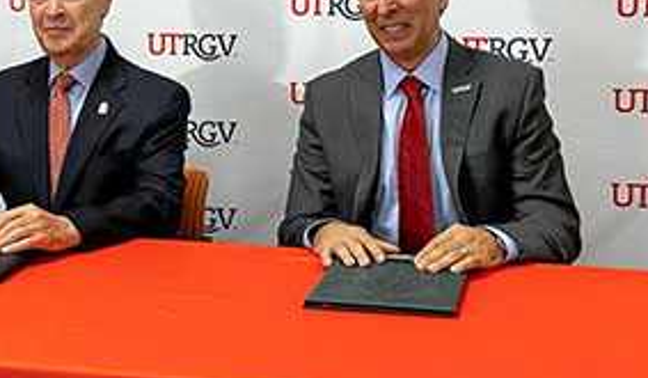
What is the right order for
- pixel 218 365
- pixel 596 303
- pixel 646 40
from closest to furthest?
pixel 218 365, pixel 596 303, pixel 646 40

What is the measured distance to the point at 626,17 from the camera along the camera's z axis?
10.7 feet

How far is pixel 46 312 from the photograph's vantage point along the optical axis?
1859mm

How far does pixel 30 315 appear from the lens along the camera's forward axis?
1844 mm

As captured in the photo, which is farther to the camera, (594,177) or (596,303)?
(594,177)

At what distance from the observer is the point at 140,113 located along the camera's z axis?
2.82 metres

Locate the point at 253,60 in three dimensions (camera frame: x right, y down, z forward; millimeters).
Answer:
(-219, -394, 3458)

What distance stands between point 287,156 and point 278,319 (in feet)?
5.53

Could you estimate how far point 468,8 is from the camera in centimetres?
332

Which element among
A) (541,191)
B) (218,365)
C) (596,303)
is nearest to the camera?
(218,365)

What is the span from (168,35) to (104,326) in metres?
1.83

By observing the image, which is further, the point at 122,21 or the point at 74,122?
the point at 122,21

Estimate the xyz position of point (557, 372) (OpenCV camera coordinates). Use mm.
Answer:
(324, 255, 1628)

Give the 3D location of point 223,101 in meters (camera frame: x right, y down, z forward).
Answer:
(-0.31, -0.27, 3.51)

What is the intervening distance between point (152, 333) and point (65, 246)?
572mm

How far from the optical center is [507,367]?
1.64 m

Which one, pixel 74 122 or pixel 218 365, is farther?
pixel 74 122

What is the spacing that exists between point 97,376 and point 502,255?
93 cm

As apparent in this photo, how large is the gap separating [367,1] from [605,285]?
949mm

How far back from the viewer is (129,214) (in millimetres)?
2502

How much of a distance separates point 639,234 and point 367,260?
1.47 meters

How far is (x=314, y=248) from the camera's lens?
90.3 inches

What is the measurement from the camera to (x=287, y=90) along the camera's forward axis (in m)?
3.45
